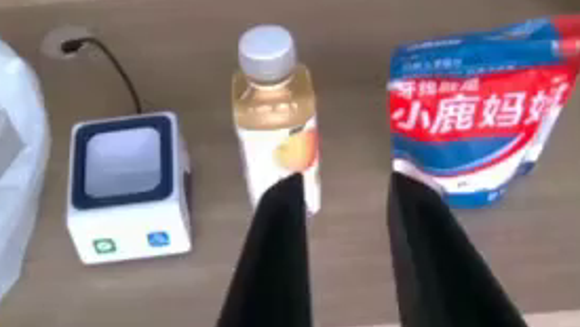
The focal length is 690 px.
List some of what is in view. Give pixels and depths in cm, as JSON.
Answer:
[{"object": "bottle", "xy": [273, 108], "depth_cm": 50.4}, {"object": "pouch", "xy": [484, 108], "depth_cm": 54.4}]

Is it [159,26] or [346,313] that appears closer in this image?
[346,313]

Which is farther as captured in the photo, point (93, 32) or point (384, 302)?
point (93, 32)

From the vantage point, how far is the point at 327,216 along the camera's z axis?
614mm

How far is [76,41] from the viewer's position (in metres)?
0.804

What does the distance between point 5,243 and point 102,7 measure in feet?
1.284

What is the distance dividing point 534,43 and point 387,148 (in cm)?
19.9

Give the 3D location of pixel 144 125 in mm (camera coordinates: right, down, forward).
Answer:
(-128, -33, 611)

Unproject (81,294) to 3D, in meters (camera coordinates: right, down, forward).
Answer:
(-0.175, 0.109, 0.572)

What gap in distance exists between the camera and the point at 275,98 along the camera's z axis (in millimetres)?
501

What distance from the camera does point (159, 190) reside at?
564 millimetres

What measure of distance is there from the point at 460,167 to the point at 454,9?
295 millimetres

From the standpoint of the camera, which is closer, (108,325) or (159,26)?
(108,325)

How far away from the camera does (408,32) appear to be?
783 mm

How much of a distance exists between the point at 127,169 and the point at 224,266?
11.5cm

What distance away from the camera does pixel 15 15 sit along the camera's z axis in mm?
849

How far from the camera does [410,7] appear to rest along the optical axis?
813 mm

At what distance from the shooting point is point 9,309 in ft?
1.854
